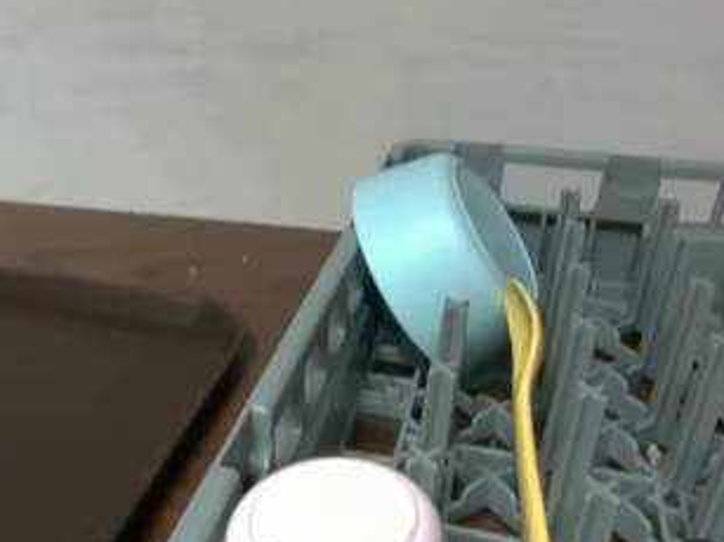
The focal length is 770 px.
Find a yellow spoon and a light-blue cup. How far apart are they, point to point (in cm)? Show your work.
Yellow spoon: at (524, 324), depth ~ 34.6 cm
Light-blue cup: at (439, 241), depth ~ 35.3 cm
Difference across the image ~ 5.3 cm
Depth difference = 35.3 - 34.6 = 0.7 cm
Total distance = sqrt(difference across the image**2 + depth difference**2) = sqrt(5.3**2 + 0.7**2) = 5.3 cm
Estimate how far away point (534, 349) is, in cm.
33.0
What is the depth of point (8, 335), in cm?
48.2
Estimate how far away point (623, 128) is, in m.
0.540
